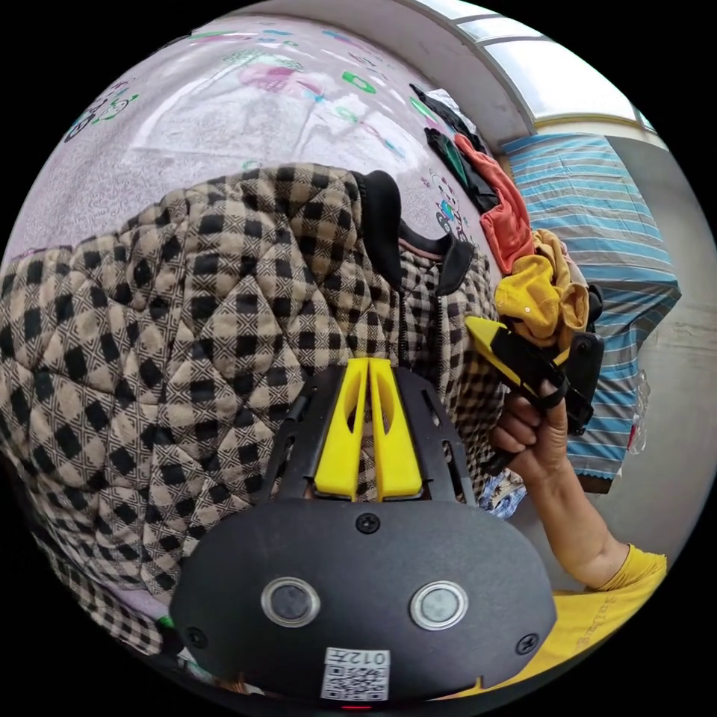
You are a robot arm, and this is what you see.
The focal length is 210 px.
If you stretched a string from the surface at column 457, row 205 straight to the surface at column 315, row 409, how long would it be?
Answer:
Roughly 45.7 cm
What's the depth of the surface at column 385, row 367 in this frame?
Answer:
Roughly 11.6 cm
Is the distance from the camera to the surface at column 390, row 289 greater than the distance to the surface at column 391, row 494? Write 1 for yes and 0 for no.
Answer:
1
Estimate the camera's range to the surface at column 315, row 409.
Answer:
Roughly 8.7 cm
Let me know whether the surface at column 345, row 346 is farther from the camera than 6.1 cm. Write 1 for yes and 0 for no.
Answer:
1
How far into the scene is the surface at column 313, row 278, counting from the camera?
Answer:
Roughly 12.3 cm
